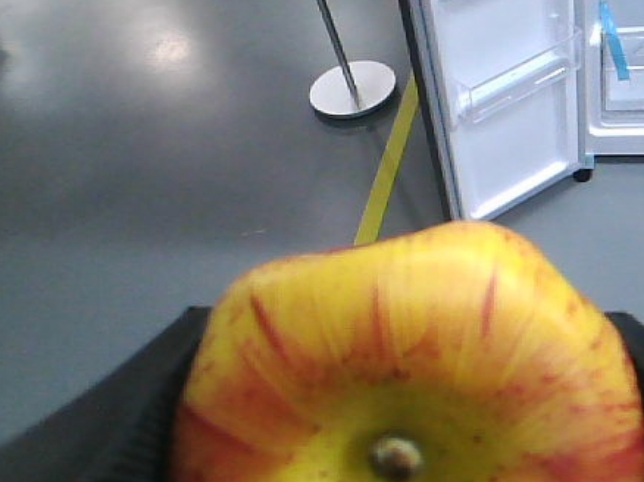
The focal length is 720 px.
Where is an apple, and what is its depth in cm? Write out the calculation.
Position in the image: (406, 396)
Edges: (184, 389), (637, 389)
Size in the image = 637 - 184 = 453 px
Real size ≈ 5.8 cm
Distance = focal length × real size / size in the image = 720 × 5.8 / 453 = 9.2 cm
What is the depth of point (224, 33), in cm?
270.7
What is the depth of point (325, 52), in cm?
247.4
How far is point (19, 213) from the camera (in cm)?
211.4
